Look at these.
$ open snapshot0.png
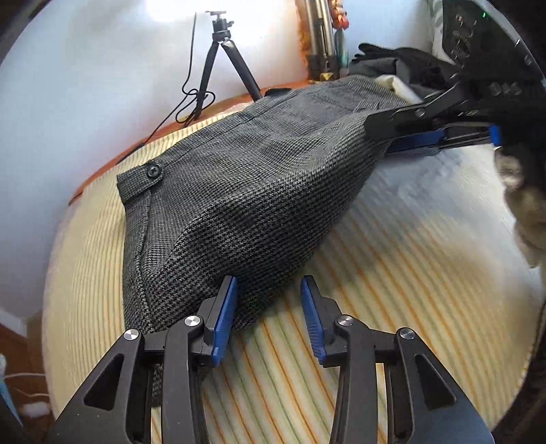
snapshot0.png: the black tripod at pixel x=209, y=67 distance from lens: 11.0 in
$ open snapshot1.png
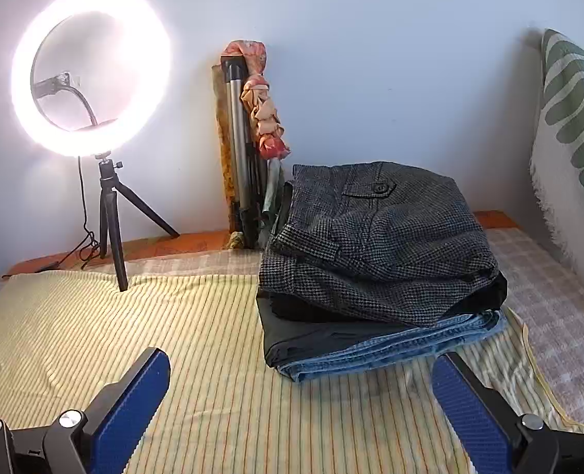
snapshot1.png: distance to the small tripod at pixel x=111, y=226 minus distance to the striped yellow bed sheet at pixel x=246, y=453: 8.6 in
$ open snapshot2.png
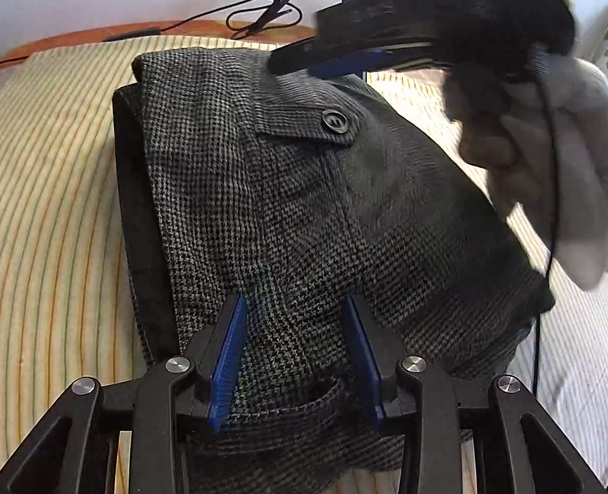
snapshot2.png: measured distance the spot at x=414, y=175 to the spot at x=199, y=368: 5.6 in
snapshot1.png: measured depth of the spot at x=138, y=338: 13.6 in
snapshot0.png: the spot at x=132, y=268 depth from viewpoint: 5.0 in
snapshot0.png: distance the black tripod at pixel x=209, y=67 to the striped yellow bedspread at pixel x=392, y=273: 15.7 in
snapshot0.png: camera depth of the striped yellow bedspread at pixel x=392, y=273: 5.0 in
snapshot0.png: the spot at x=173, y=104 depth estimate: 13.7 in
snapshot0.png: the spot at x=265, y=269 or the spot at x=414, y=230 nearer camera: The spot at x=265, y=269
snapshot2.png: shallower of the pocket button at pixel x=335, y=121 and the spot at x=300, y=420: The spot at x=300, y=420
